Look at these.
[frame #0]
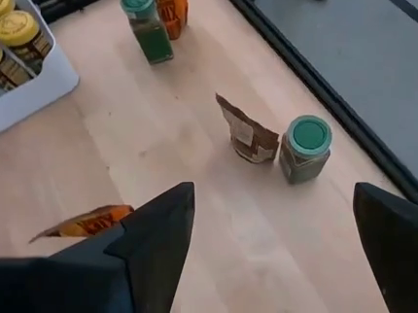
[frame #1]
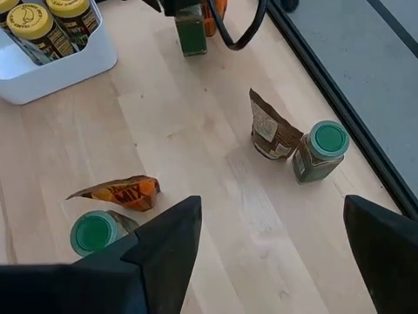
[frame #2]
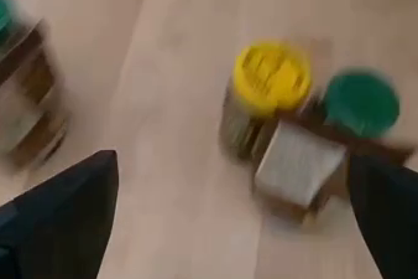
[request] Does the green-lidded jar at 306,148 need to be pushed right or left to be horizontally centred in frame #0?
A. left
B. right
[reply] A
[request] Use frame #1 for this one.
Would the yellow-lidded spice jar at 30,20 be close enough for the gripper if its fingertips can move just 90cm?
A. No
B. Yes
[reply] B
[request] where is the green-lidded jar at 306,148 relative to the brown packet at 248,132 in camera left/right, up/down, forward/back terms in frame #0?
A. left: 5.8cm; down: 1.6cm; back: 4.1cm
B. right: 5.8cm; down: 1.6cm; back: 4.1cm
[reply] B
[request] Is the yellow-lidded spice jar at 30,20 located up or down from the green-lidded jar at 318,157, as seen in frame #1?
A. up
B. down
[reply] A
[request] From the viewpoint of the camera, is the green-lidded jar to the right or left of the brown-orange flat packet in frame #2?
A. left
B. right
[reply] B
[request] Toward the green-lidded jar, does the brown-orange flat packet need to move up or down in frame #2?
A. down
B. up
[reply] B
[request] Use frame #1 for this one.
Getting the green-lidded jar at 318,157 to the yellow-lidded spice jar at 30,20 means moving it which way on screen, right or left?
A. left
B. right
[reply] A
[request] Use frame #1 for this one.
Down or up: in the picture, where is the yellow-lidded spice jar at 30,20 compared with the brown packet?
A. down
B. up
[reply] B
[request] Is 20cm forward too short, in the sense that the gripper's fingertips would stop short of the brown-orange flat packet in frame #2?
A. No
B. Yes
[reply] A
